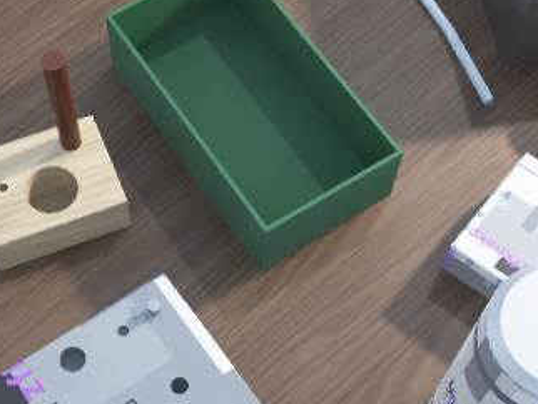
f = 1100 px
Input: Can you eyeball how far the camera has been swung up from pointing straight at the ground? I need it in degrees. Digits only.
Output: 28
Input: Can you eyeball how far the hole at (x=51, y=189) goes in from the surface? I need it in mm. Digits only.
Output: 24
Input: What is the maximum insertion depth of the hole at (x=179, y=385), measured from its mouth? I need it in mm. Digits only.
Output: 11
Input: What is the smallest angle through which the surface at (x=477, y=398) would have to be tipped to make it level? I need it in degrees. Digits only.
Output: 90
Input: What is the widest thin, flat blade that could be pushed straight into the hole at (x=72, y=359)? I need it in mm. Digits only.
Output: 12
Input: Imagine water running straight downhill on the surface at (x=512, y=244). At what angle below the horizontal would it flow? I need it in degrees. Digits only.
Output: 0
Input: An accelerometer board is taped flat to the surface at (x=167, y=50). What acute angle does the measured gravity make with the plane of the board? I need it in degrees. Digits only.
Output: 90
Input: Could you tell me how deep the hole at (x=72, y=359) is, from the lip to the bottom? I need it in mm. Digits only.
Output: 10
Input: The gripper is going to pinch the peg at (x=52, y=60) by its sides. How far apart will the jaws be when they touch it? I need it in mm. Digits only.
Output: 11
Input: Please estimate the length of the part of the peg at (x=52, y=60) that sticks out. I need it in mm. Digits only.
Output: 69
